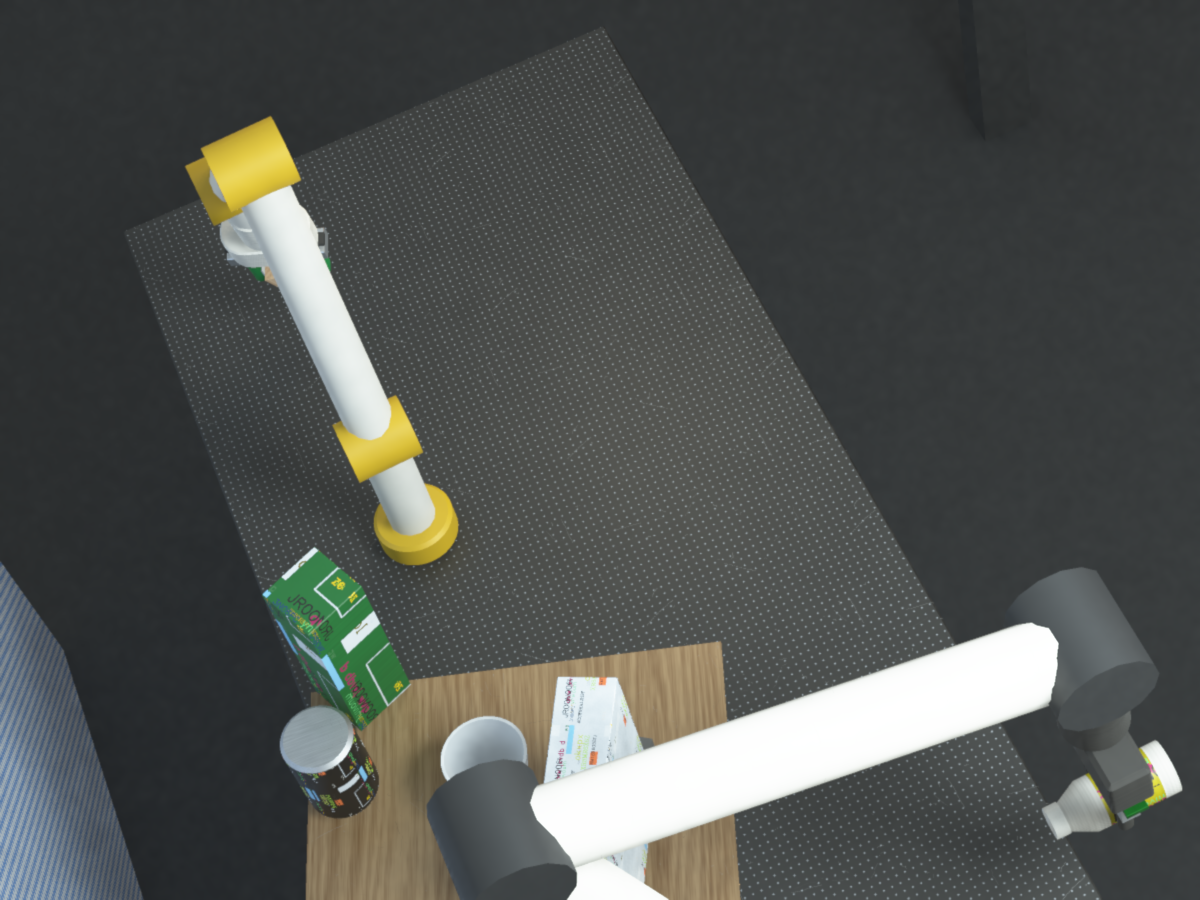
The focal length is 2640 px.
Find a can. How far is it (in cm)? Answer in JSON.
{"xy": [329, 762], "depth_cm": 255.4}
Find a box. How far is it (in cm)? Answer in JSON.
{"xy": [337, 638], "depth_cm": 257.0}
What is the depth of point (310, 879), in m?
2.61
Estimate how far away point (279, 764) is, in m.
3.56
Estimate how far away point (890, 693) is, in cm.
200.0
